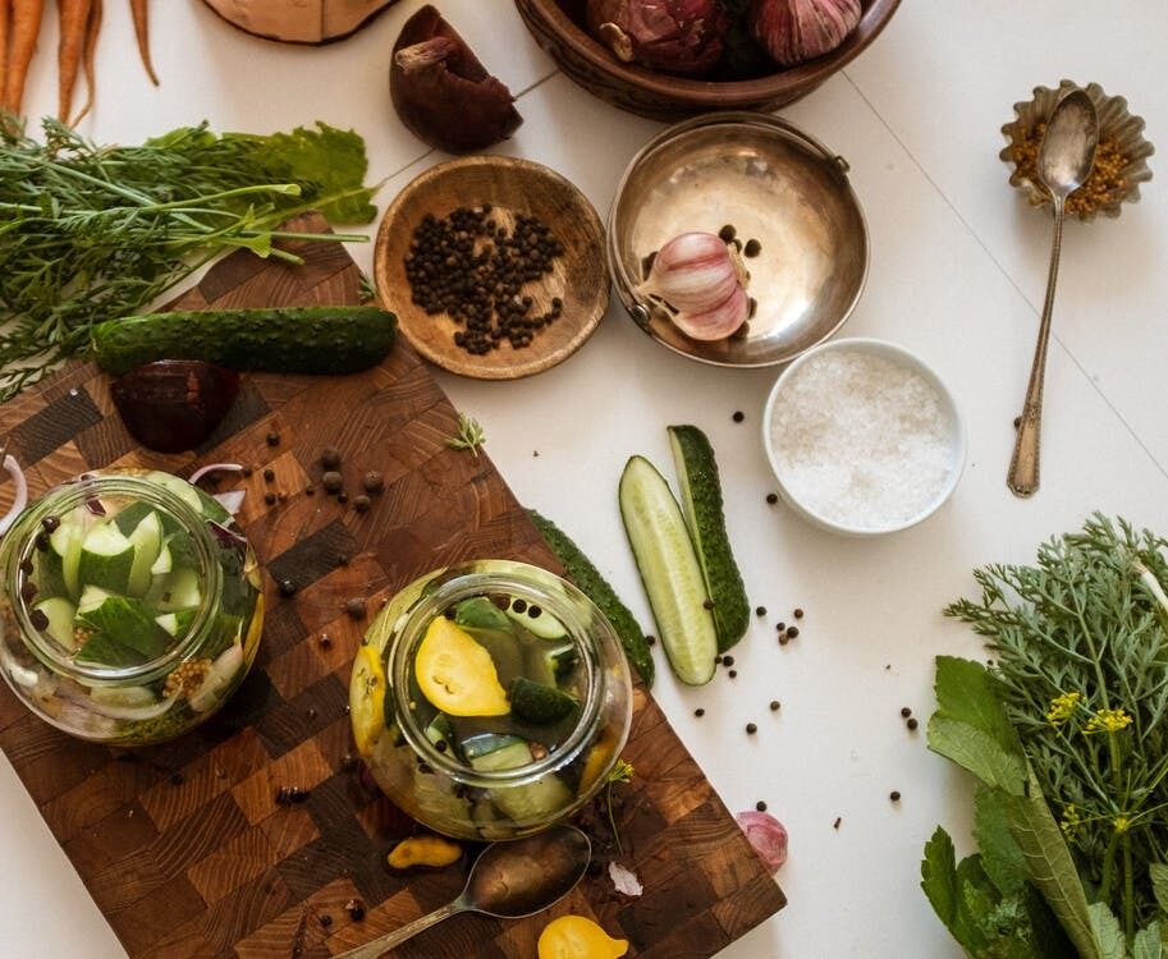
<question>How long does the whole cucumber on board at column 251, row 338 measure from end to end?
[1] 0.028 meters
[2] 0.058 meters
[3] 0.122 meters</question>
<answer>[3]</answer>
<question>the wooden bowl at column 507, row 202 how wide
[1] 0.144 meters
[2] 0.100 meters
[3] 0.207 meters</question>
<answer>[2]</answer>
<question>Measure the width of the silver metal bowl at column 759, row 210 from the image.
[1] 0.115 meters
[2] 0.209 meters
[3] 0.382 meters</question>
<answer>[1]</answer>
<question>What does the glass jar of pickles at column 490, row 701 measure across?
[1] 0.102 meters
[2] 0.284 meters
[3] 0.143 meters
[4] 0.202 meters</question>
<answer>[1]</answer>
<question>What's the real length of the halved cucumber at column 668, row 572, longest dimension?
[1] 0.104 meters
[2] 0.073 meters
[3] 0.037 meters
[4] 0.052 meters</question>
<answer>[1]</answer>
